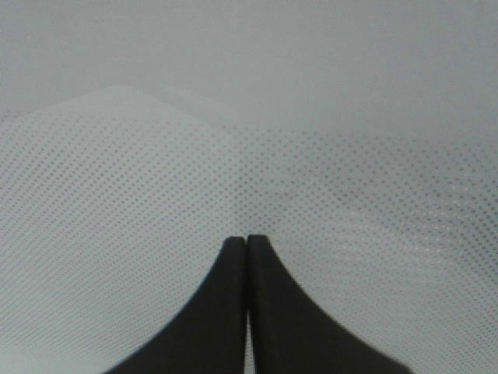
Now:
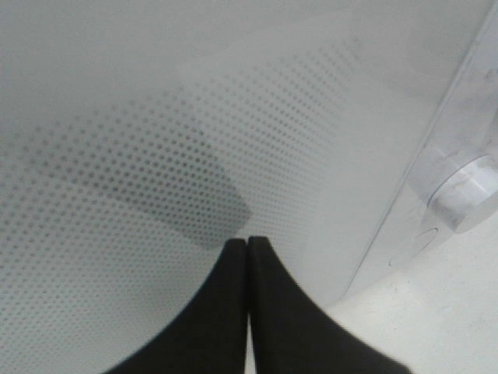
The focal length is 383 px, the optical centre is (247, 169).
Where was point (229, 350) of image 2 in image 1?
on the gripper
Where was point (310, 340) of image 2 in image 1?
on the gripper
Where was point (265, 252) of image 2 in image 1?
on the gripper
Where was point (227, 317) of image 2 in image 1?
on the gripper
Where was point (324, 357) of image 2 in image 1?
on the gripper
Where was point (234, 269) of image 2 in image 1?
on the gripper
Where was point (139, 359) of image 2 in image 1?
on the gripper
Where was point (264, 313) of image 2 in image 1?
on the gripper
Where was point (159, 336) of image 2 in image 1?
on the gripper
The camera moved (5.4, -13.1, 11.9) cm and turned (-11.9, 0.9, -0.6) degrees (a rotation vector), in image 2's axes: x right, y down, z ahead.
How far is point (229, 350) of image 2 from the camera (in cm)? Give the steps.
Match in image 1: it moves with the camera, so can't triangulate
Estimated depth: about 6.4 cm
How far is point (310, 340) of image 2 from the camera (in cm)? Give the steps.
Match in image 1: it moves with the camera, so can't triangulate
Estimated depth: about 6.6 cm
